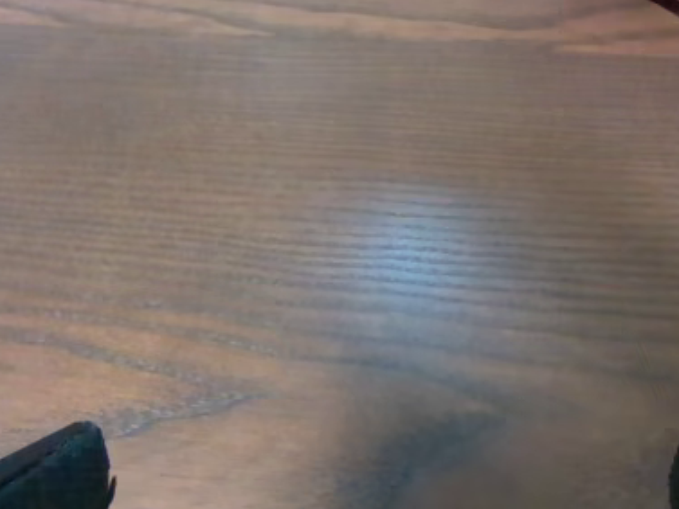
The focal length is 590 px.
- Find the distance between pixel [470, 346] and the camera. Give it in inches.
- 8 inches
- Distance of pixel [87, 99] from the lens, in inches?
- 11 inches
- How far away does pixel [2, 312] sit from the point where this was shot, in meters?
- 0.22 meters
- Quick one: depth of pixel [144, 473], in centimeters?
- 19 centimeters
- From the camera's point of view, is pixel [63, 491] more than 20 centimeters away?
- no
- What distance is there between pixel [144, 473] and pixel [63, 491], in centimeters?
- 11 centimeters
